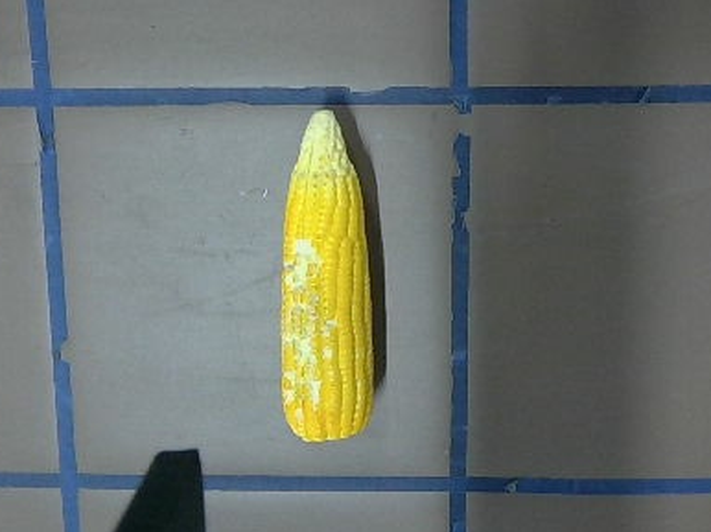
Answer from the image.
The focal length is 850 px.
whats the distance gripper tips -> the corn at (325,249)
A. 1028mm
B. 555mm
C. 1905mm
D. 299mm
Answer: D
